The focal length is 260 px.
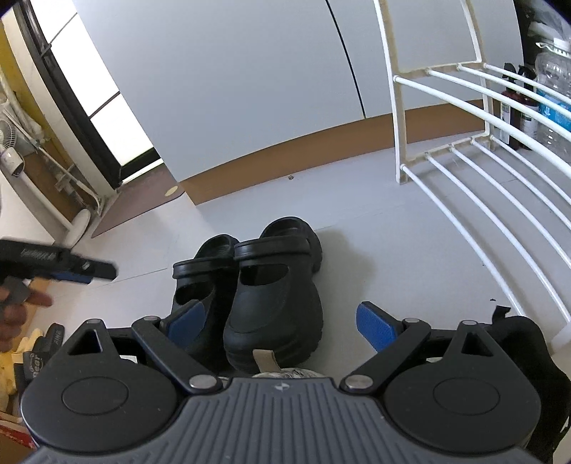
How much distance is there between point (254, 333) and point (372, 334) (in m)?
0.192

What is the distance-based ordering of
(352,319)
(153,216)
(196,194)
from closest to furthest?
(352,319) < (196,194) < (153,216)

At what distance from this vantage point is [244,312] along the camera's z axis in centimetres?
29.8

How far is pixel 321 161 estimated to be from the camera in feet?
2.027

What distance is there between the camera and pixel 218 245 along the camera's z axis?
1.485 ft

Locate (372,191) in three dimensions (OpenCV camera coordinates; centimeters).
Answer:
(17.7, -9.9, 49.4)

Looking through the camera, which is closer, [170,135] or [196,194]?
[170,135]

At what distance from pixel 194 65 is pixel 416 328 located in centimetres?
57.6

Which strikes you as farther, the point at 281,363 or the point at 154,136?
the point at 154,136

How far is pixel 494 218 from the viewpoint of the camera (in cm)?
29.8

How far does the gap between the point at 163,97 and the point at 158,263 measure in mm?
393

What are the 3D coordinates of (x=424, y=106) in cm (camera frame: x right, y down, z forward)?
(32.7, -31.0, 48.6)

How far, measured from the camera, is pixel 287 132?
555 mm

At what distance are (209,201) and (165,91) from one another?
32.5 centimetres

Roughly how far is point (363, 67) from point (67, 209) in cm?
155.8

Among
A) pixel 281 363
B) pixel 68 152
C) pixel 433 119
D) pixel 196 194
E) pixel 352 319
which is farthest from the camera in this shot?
pixel 68 152

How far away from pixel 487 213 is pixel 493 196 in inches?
4.01

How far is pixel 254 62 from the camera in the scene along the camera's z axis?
0.438 meters

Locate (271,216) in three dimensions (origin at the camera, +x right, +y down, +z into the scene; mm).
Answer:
(-22, -53, 554)

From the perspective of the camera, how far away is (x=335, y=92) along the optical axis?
0.482 meters

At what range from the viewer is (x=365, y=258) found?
39.3 cm

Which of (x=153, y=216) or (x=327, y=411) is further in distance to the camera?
(x=153, y=216)

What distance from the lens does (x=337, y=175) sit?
0.574 meters
